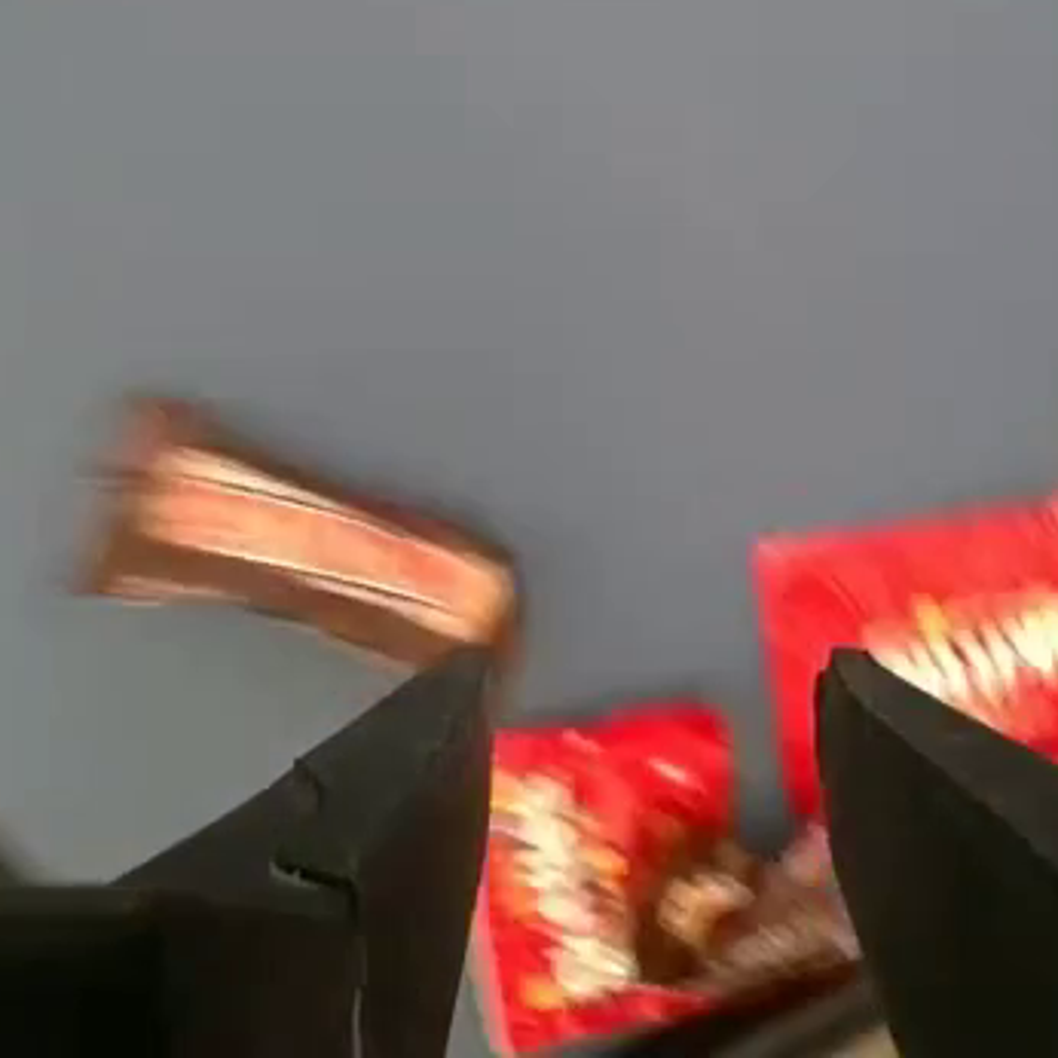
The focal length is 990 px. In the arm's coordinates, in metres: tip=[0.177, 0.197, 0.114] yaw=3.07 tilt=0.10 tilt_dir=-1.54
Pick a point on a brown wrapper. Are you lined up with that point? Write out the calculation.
Brown wrapper: pixel (233, 533)
Where the gripper would land: (619, 453)
Error right in the image: about -0.082 m
Error up in the image: about -0.012 m
Image right, in the arm's axes = (cos(yaw), sin(yaw)) = (cos(3.07), sin(3.07)) = (-0.997, 0.072)
Image up, in the arm's axes = (-sin(yaw), cos(yaw)) = (-0.072, -0.997)
Move = error right * image right + error up * image up = -0.082 * (-0.997, 0.072) + (-0.012) * (-0.072, -0.997) = (0.083, 0.006) m
Target = tip + move = (0.177, 0.197) + (0.083, 0.006) = (0.260, 0.203) m
Length of the move = sqrt(0.083^2 + 0.006^2) = 0.083 m
Lined up (within 0.02 m)? 0.083 >= 0.02, so no
